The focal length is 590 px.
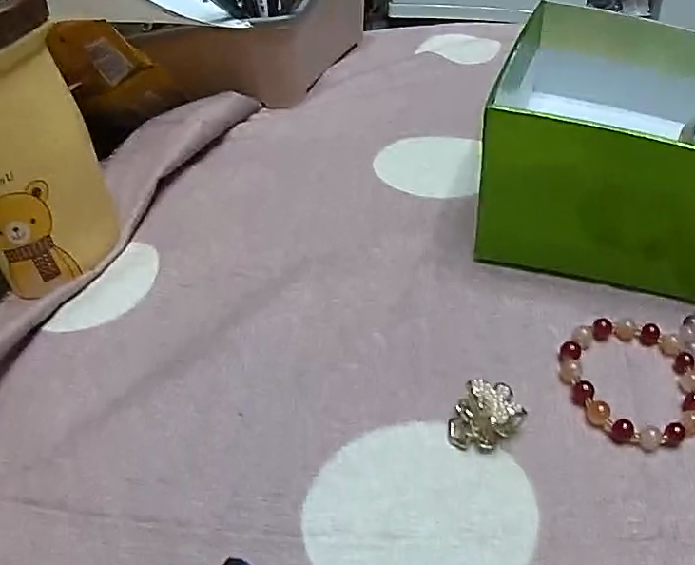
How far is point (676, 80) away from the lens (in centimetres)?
34.0

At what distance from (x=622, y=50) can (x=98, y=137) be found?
361 mm

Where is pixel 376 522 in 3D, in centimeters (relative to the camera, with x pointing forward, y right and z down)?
(16.6, 0.7, 7.1)

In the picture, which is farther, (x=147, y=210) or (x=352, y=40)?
(x=352, y=40)

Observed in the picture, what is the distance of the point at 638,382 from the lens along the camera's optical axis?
194 mm

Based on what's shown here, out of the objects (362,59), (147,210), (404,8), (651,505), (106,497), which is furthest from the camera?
(404,8)

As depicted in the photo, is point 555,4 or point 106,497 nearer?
point 106,497

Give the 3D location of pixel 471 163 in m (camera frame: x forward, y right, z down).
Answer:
(0.320, 0.066, -0.068)

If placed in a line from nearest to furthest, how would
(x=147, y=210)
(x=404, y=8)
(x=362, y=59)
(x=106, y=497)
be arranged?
(x=106, y=497) < (x=147, y=210) < (x=362, y=59) < (x=404, y=8)

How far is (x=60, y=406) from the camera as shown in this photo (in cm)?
21.5

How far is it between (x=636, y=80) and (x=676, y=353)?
0.781 ft

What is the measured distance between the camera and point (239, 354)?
0.224 metres

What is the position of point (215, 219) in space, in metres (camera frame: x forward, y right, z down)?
(0.298, -0.069, -0.034)

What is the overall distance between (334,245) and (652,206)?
140 mm

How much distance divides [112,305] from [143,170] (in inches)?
4.02

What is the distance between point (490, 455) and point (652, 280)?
4.38 inches

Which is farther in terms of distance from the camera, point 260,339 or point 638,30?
point 638,30

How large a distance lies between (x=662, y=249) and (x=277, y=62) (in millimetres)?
280

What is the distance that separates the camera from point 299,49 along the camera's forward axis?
38.5 centimetres

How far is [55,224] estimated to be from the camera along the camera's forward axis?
0.257 metres

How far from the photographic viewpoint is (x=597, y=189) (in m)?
0.209

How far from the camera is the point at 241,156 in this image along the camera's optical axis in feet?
1.140

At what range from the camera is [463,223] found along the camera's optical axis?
0.276m
